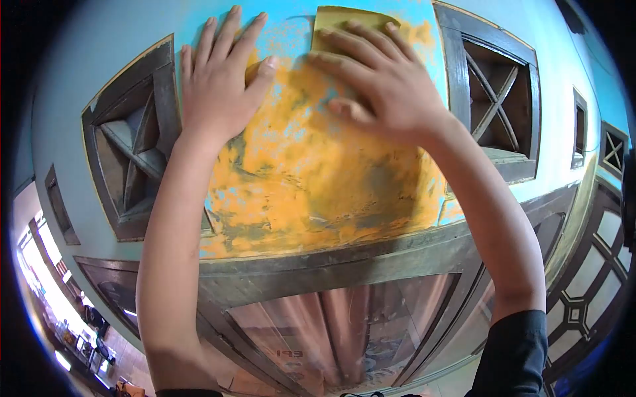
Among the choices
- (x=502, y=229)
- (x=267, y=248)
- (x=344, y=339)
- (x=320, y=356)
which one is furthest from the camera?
(x=320, y=356)

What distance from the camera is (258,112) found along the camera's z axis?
211 mm

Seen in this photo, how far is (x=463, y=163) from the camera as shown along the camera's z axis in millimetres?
176

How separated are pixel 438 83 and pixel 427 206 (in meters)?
0.179

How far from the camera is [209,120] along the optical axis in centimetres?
16.8

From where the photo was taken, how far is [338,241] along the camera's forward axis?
0.976ft

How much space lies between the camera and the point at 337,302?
2.218 ft

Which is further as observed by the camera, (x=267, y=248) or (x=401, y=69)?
(x=267, y=248)

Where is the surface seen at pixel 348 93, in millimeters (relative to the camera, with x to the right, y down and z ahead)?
(25, -123, 211)

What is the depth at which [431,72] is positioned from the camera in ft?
0.648

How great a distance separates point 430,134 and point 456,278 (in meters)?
0.398

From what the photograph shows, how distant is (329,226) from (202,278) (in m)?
0.272

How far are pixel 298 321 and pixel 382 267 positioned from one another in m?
0.530

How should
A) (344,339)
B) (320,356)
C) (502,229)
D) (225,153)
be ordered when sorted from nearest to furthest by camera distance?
1. (502,229)
2. (225,153)
3. (344,339)
4. (320,356)

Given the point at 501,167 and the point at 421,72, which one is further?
the point at 501,167

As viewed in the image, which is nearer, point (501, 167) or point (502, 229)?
point (502, 229)

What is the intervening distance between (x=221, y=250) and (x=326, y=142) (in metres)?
0.230

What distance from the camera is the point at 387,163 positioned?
25.0 centimetres

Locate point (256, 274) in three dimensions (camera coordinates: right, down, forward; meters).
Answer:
(-0.120, 0.129, 0.323)

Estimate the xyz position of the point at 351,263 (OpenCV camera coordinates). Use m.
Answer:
(0.043, 0.108, 0.333)

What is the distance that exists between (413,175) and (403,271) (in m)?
0.198

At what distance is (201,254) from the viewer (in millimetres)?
289

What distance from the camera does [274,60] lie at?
0.179 m
